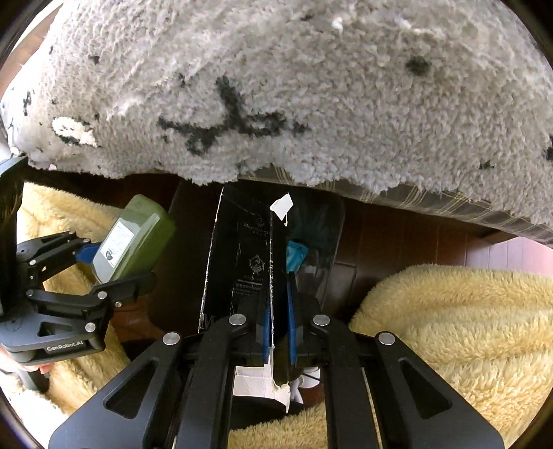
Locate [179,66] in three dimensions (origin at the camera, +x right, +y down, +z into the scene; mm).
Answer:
(-45, -75, 70)

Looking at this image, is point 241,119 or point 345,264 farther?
point 345,264

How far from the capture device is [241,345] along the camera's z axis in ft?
0.222

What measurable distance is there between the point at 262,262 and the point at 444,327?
15.8 centimetres

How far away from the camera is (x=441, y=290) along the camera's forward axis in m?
0.159

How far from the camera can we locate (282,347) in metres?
0.087

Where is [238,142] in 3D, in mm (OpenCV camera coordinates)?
(-23, -54, 127)

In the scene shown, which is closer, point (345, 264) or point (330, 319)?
point (330, 319)

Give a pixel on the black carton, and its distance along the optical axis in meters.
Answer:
(242,263), 0.126 meters

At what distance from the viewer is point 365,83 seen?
6.2cm

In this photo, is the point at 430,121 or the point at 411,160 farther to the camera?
the point at 411,160

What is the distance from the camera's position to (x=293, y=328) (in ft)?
0.252

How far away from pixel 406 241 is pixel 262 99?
0.433m

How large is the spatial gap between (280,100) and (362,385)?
0.111m

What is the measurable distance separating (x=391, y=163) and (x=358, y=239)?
34.5 cm

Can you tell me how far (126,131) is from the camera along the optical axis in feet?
0.414

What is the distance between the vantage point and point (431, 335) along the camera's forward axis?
0.409 feet

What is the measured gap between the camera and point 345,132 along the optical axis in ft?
0.294
